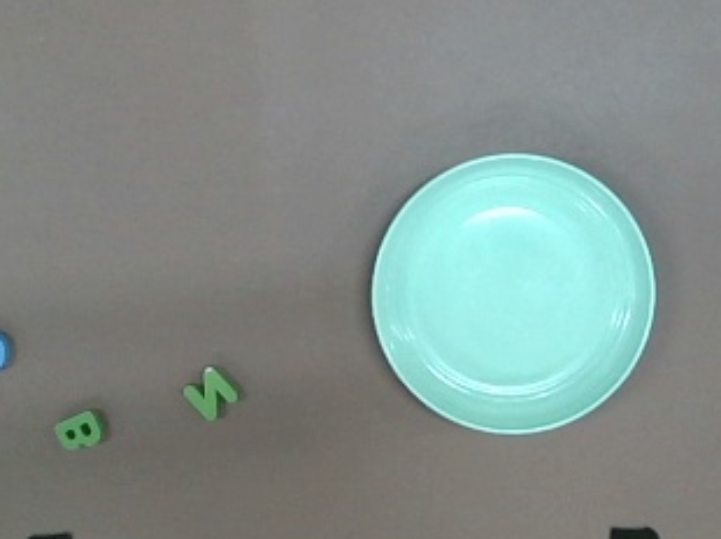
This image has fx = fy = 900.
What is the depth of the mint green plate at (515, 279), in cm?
63.1
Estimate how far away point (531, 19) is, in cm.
63.9
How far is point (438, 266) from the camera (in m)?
0.65
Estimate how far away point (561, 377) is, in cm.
64.7
